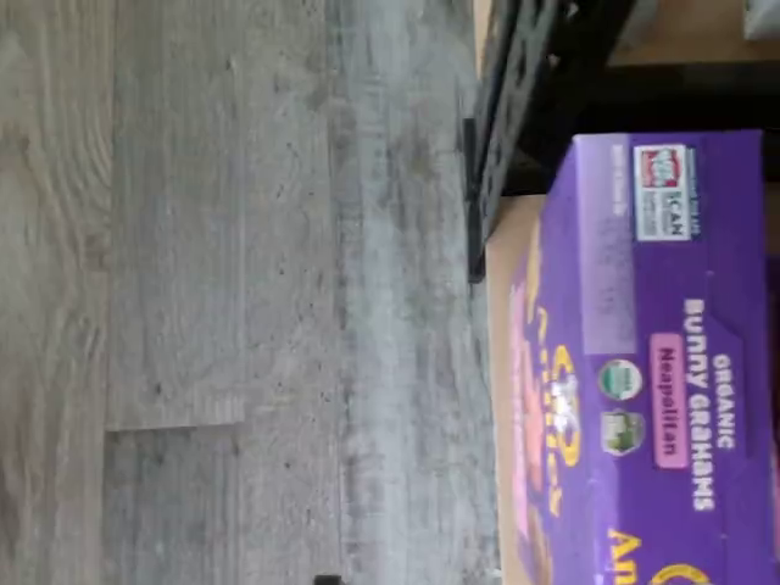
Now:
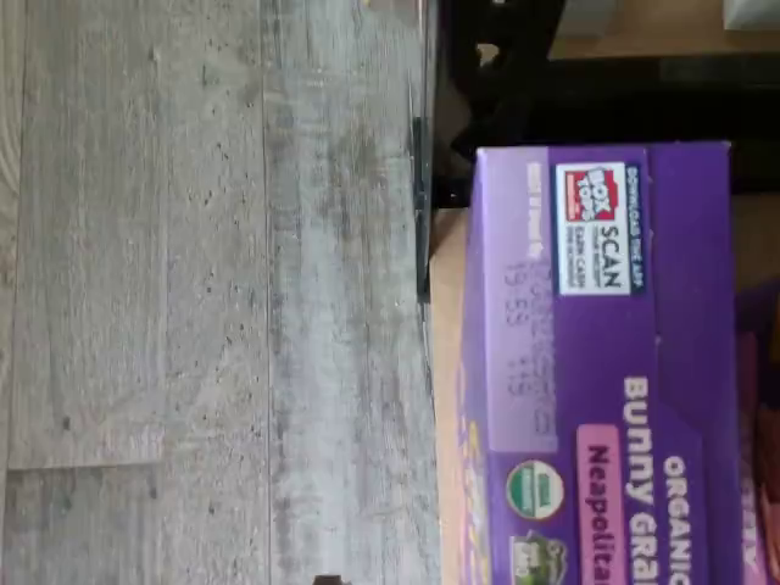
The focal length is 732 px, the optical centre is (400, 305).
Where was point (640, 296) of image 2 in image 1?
[697, 241]
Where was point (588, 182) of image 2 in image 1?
[658, 159]
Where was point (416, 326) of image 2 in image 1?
[465, 303]
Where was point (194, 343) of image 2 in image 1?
[270, 318]
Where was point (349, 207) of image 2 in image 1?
[405, 199]
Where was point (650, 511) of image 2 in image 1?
[704, 393]
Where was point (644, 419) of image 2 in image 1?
[700, 329]
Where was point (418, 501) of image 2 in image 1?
[469, 458]
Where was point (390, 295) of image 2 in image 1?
[443, 277]
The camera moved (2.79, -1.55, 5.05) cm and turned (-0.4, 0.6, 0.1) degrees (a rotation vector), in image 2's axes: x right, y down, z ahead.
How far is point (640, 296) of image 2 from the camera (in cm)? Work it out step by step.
In image 1: (697, 241)
Lens distortion: small
Corrected for the turn = (697, 241) rotated by (0.4, -0.6, -0.1) degrees = (688, 236)
Parallax in y = 236 - 296 = -60 px
Pixels from centre = 236 - 305 = -69 px
Depth = (focal length * move down - pixels from centre * move ahead) / parallax = (732 * (-1.55) - (-69) * 5.05) / (-60) = (-1134.6 - (-348.45)) / (-60) = -786.15 / (-60) = 13.1 cm
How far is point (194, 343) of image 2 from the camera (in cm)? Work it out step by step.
In image 1: (270, 318)
Lens distortion: small
Corrected for the turn = (270, 318) rotated by (0.4, -0.6, -0.1) degrees = (262, 313)
Parallax in x = 262 - 194 = 68 px
Pixels from centre = 262 - 400 = -138 px
Depth = (focal length * move right - pixels from centre * move ahead) / parallax = (732 * 2.79 - (-138) * 5.05) / 68 = (2042.28 - (-696.9)) / 68 = 2739.18 / 68 = 40.3 cm
